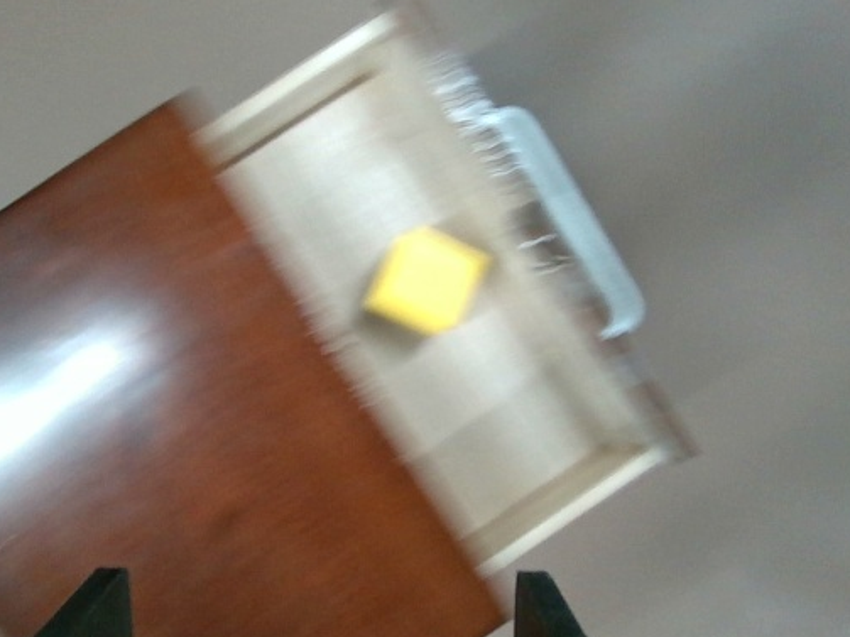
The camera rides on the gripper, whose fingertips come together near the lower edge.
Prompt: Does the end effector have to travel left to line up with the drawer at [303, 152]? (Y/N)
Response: Y

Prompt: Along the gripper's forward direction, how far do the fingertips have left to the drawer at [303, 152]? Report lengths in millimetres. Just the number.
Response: 354

